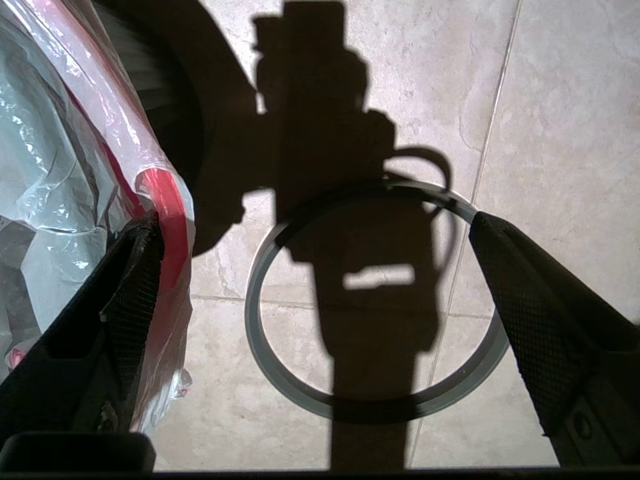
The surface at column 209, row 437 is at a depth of 0.470 metres.
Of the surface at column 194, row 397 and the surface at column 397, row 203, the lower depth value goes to the surface at column 397, row 203.
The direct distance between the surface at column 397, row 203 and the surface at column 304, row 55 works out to 0.145 metres.
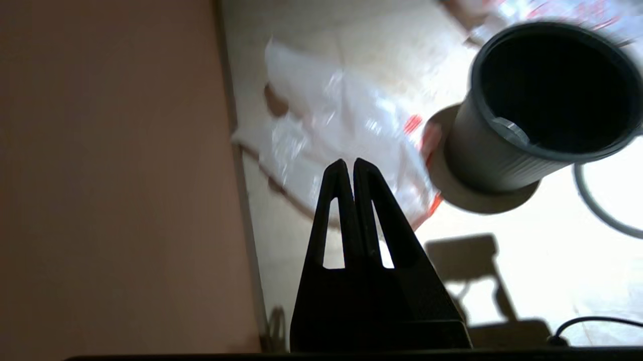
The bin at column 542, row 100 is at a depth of 0.665 metres.
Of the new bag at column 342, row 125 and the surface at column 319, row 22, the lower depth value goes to the new bag at column 342, row 125.
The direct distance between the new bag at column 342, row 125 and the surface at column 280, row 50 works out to 0.240 metres.
